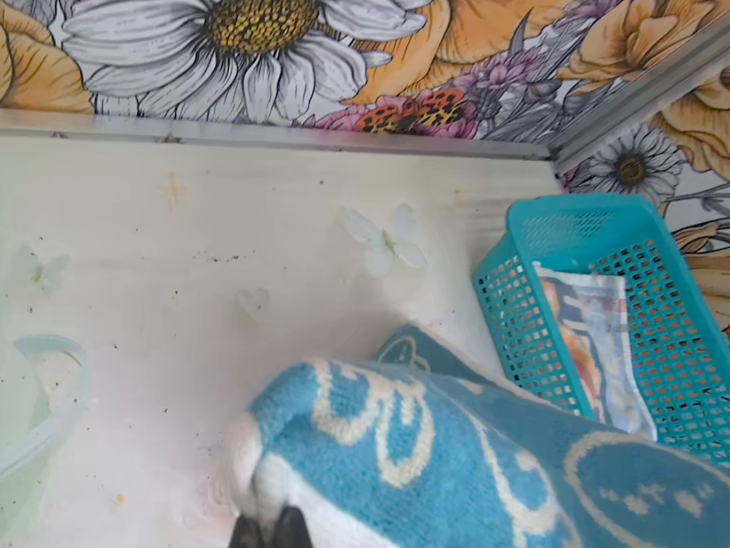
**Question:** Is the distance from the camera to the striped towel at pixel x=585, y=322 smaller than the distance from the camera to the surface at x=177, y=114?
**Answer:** No.

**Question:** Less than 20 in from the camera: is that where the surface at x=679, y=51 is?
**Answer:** No.

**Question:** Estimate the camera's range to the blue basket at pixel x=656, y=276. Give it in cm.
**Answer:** 69.1 cm.

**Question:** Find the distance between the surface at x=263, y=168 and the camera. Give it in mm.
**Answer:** 540 mm.

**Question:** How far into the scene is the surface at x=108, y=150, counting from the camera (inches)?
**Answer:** 17.8 in.

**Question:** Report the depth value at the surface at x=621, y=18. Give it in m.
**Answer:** 0.618 m.

